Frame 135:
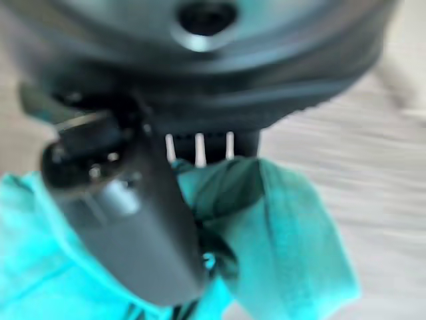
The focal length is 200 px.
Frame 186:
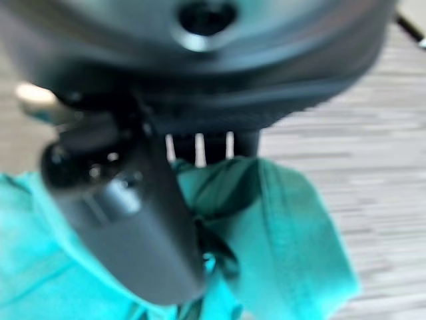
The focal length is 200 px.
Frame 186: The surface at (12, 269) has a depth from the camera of 10.5 cm.
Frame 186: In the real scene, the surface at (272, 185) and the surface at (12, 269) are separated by 14.3 cm, point to point.
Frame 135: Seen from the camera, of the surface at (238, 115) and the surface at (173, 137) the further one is the surface at (173, 137).
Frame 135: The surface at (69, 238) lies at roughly 6.9 cm from the camera.
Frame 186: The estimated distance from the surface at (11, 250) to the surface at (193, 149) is 11.6 cm.
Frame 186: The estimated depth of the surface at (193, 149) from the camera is 13.9 cm.
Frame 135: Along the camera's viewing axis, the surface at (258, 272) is 6.8 cm out.
